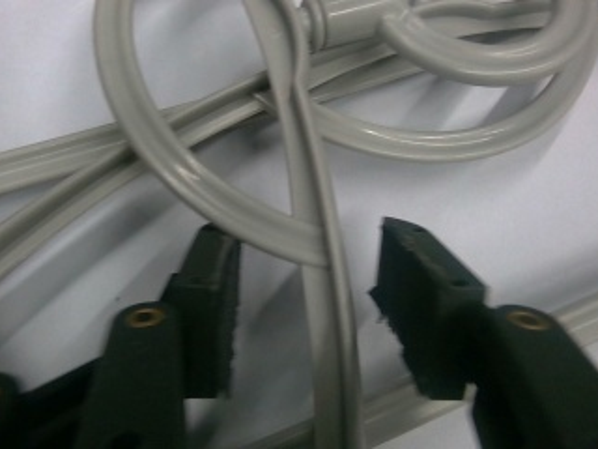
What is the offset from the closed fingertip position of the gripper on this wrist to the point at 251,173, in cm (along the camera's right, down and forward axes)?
(-1.8, -2.4, 1.7)

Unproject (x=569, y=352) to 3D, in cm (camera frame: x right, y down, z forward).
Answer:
(3.9, 1.9, 6.1)

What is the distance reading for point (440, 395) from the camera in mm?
75

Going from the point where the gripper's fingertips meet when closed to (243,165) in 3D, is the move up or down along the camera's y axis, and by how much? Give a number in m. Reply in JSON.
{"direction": "up", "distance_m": 0.027}

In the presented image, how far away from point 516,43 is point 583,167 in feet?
0.197

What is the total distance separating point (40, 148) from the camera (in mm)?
117

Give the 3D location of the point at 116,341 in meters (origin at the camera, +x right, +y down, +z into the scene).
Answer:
(-0.028, 0.018, 0.060)

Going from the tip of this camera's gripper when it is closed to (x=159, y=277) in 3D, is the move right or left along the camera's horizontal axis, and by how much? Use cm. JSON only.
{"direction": "left", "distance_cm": 4.4}

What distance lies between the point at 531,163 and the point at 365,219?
66 millimetres

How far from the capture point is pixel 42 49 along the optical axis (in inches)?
5.25

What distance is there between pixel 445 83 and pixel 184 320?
13.2 centimetres

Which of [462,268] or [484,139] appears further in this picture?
[484,139]

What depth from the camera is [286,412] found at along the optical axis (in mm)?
111

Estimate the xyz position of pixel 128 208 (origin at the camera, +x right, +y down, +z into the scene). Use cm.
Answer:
(-5.2, -0.5, 12.1)

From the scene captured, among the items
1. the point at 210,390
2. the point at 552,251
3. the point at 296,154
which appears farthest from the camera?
the point at 552,251

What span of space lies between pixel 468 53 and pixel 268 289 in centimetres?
8.3

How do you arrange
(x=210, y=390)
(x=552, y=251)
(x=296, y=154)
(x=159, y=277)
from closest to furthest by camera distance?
(x=210, y=390)
(x=296, y=154)
(x=159, y=277)
(x=552, y=251)

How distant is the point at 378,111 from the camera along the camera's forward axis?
0.146 metres

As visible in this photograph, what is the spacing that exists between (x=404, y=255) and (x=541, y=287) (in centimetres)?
7.5

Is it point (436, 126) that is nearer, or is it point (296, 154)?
point (296, 154)

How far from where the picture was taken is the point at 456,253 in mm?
133

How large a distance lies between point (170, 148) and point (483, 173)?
4.27 inches

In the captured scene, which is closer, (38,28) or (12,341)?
(12,341)

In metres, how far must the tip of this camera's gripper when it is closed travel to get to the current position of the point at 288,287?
0.015

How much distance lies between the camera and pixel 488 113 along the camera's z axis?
152mm

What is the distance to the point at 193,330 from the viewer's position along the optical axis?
2.78 inches

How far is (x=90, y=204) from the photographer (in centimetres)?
11.4
